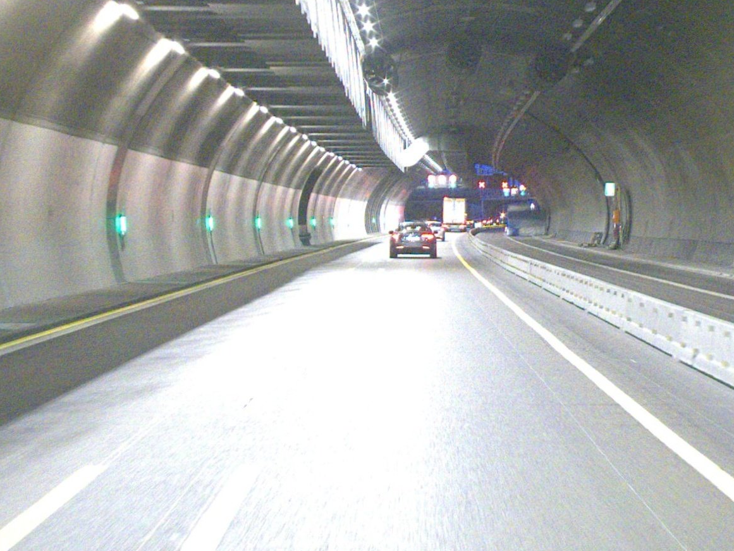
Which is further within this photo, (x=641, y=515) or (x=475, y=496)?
(x=475, y=496)

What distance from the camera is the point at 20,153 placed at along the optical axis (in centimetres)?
3442

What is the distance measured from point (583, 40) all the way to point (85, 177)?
108ft

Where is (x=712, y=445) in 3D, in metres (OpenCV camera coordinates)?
(2.37, 1.15, 14.80)

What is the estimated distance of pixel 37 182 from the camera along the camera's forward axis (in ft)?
119

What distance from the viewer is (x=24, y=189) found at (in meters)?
35.0

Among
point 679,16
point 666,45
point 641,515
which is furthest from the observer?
point 666,45

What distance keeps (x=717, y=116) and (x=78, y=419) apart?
179 ft

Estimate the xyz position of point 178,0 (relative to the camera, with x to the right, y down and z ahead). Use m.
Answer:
(-3.12, -4.53, 35.95)

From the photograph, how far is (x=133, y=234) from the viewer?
4792 centimetres

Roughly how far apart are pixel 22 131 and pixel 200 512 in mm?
23359

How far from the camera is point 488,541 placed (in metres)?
10.3

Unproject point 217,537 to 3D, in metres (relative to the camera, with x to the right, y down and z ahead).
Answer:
(-0.72, 1.26, 10.52)

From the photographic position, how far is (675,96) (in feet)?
242

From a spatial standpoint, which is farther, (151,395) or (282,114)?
(282,114)

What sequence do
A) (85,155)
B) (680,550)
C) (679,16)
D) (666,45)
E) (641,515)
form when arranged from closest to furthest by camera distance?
1. (680,550)
2. (641,515)
3. (85,155)
4. (679,16)
5. (666,45)

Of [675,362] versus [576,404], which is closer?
[576,404]

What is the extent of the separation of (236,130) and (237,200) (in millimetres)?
8124

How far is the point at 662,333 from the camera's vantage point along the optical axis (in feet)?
87.0

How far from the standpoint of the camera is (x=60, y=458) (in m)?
13.9

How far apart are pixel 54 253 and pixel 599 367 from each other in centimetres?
1725

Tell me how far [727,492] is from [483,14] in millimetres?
57688

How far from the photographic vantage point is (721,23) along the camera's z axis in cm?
5407
